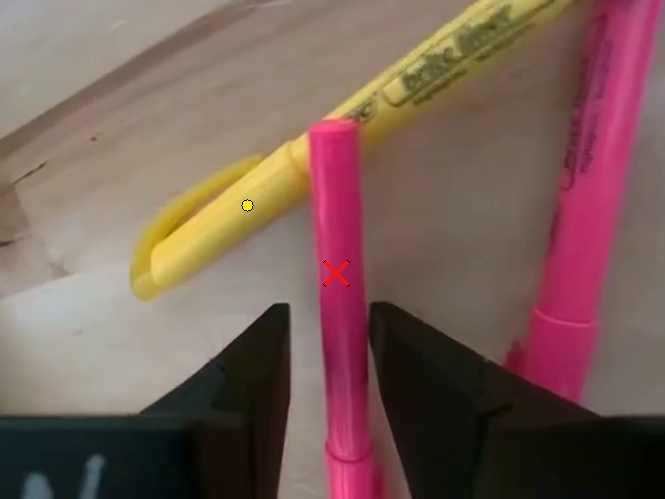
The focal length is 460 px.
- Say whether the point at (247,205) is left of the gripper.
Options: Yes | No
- Yes
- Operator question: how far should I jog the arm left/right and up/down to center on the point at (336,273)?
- left 2 millimetres / up 20 millimetres
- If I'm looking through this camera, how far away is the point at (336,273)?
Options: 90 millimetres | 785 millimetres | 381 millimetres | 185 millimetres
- 90 millimetres
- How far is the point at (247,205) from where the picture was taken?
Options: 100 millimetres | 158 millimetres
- 100 millimetres
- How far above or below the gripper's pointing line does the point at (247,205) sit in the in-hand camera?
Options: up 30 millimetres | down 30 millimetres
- up 30 millimetres
